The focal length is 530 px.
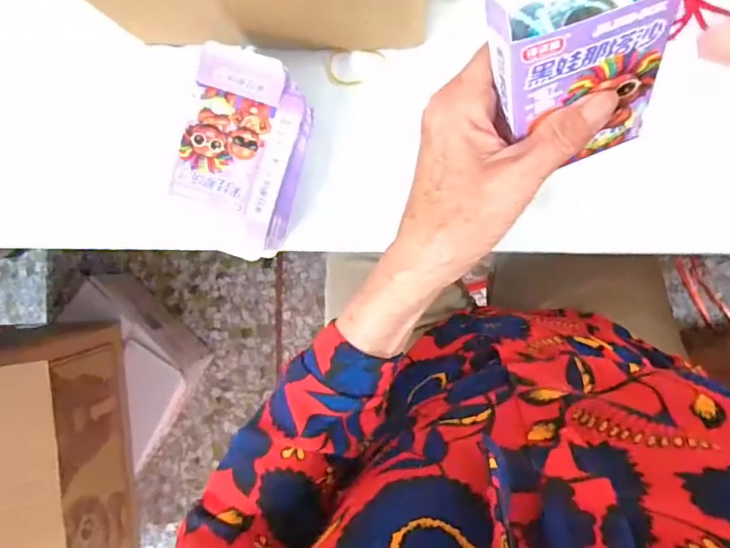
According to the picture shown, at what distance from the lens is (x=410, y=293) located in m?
0.26

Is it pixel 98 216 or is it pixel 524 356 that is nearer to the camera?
pixel 524 356

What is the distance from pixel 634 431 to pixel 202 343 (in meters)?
0.97

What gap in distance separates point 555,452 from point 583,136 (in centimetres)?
16.1

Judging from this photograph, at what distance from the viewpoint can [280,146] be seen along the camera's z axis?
1.332 ft

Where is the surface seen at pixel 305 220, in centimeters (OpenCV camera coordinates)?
(-5.3, -4.7, 46.5)

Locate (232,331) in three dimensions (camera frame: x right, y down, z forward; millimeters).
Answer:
(-284, 123, 1130)

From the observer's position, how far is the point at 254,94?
40.4cm

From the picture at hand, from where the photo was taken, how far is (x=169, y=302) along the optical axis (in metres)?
1.14

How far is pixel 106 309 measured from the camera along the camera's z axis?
0.99 metres

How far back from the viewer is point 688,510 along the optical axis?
9.05 inches

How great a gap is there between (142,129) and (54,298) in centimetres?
71.2

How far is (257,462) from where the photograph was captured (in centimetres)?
28.8

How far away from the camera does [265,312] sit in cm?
113.3

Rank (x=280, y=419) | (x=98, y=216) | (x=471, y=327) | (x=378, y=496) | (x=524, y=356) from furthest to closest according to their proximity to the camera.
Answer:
(x=98, y=216) > (x=471, y=327) > (x=524, y=356) > (x=280, y=419) > (x=378, y=496)

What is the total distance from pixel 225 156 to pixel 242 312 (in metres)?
0.76

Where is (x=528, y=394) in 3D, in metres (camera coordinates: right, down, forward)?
(0.100, 0.074, 0.323)

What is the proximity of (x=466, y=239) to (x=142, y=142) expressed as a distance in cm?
51.9

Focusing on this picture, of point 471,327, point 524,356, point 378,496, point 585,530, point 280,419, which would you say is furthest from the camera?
point 471,327

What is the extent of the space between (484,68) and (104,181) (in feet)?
1.74

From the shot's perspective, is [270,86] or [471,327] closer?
[270,86]

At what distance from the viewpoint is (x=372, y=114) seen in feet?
1.48
